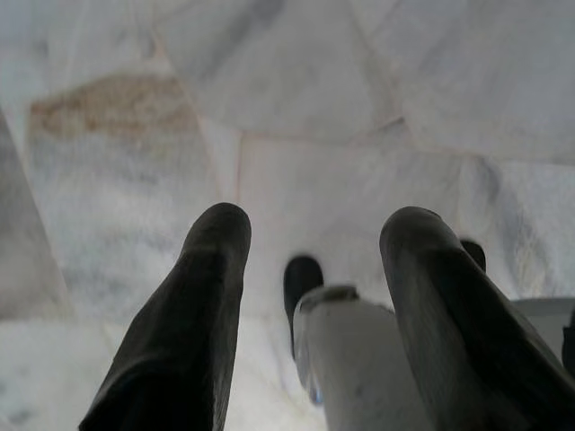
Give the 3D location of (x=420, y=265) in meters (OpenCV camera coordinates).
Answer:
(0.028, 0.010, 0.077)

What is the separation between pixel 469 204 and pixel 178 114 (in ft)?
1.76

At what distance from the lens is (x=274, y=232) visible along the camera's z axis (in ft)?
2.11

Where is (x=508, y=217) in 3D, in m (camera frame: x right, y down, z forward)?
(0.394, -0.001, 0.652)

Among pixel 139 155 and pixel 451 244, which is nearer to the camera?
pixel 451 244

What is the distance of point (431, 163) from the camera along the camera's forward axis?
2.107 ft

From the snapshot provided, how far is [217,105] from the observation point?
627 millimetres

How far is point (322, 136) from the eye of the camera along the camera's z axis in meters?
0.63

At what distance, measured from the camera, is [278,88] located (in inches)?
24.66

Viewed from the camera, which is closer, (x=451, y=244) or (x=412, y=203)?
(x=451, y=244)

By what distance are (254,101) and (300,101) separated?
79 millimetres

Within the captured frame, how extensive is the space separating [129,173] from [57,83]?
0.20 metres

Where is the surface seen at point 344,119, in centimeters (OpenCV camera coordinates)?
(9.5, -17.1, 63.3)

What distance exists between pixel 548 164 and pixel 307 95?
0.45 metres

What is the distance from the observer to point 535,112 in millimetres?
640

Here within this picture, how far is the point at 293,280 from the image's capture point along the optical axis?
2.066 ft

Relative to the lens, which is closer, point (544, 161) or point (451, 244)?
point (451, 244)

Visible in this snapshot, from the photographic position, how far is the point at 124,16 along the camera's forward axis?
0.62m

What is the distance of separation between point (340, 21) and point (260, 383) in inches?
25.78

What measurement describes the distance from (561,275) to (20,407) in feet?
3.33

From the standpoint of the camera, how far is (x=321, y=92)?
62.9 centimetres
